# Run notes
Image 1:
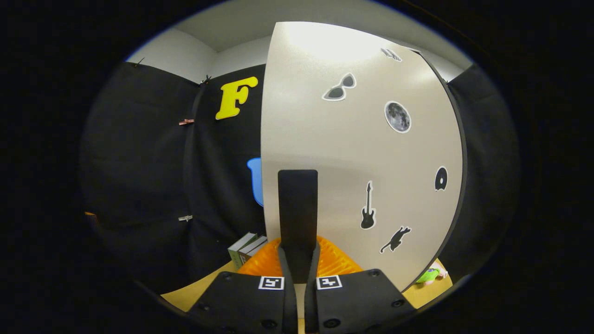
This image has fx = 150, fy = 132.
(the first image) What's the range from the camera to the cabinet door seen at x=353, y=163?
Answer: Approx. 13.0 centimeters
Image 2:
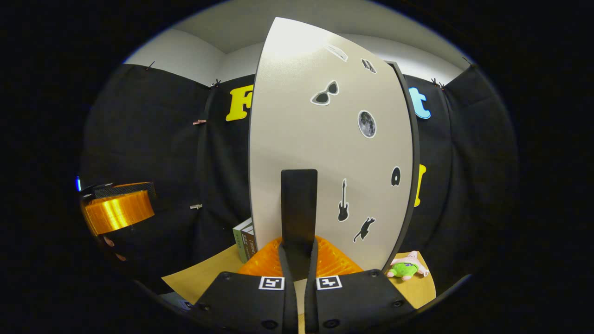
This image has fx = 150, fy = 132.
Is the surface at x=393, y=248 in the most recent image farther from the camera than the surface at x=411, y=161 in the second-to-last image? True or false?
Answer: True
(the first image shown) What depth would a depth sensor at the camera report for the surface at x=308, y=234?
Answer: Approx. 10.8 centimeters
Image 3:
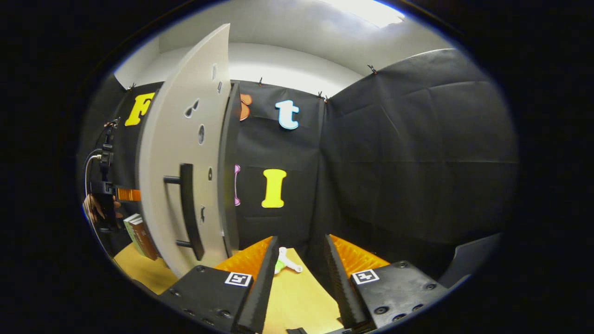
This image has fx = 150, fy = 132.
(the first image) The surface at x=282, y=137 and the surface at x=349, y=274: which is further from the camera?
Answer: The surface at x=282, y=137
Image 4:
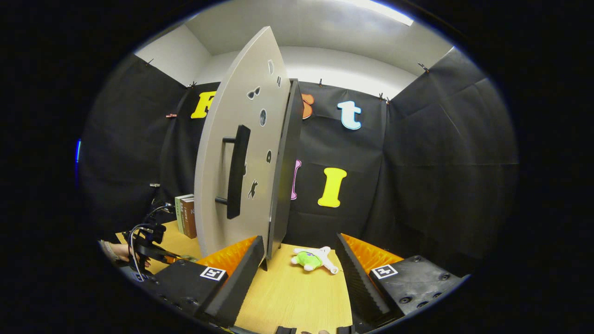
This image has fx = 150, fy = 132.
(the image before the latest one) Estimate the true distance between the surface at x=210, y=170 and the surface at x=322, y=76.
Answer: Approx. 155.8 centimeters
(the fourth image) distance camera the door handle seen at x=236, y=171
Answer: Approx. 18.6 centimeters
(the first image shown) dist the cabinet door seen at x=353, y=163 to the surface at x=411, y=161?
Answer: Approx. 6.6 centimeters
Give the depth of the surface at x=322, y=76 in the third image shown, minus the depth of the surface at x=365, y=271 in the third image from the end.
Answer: 121.7 centimeters
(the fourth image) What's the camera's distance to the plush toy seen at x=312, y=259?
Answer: Approx. 58.7 centimeters
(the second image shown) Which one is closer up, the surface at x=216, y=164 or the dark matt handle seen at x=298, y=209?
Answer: The dark matt handle seen at x=298, y=209
